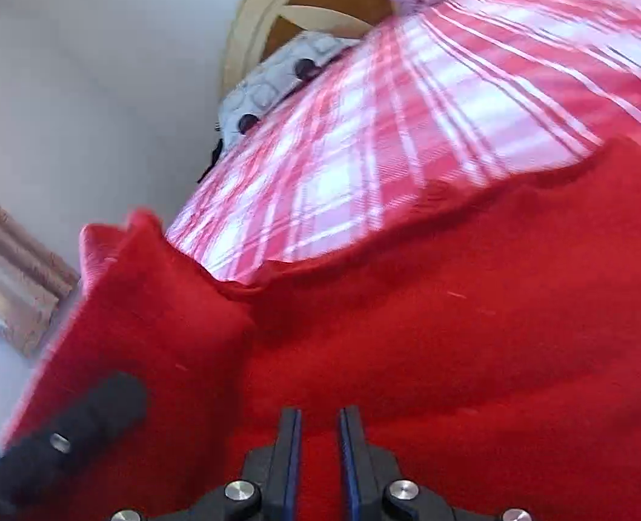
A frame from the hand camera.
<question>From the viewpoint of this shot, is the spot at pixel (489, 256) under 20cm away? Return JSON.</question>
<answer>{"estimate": true}</answer>
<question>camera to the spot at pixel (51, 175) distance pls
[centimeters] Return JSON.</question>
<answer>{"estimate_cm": 146.7}</answer>
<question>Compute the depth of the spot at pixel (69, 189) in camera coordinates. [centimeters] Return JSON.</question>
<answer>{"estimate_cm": 153.7}</answer>
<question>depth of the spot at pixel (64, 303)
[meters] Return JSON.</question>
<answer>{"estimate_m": 1.342}</answer>
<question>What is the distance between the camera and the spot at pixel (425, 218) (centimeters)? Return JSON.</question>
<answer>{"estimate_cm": 17.6}</answer>
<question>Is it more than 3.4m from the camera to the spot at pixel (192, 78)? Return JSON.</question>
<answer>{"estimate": false}</answer>
